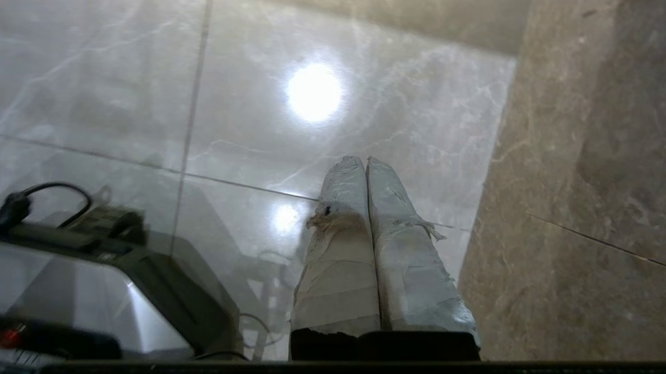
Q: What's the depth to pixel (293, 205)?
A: Approximately 64.4 centimeters.
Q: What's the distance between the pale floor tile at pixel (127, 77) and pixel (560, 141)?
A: Approximately 70.3 centimeters.
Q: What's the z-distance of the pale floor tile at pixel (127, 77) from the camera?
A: Approximately 59.5 centimeters.
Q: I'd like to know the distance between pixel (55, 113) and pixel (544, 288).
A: Approximately 83.3 centimeters.
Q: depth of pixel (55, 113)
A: Approximately 59.9 centimeters.
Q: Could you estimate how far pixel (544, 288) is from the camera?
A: Approximately 45.9 centimeters.
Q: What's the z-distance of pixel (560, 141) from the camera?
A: Approximately 47.8 centimeters.
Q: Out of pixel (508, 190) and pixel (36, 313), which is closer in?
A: Pixel (36, 313).
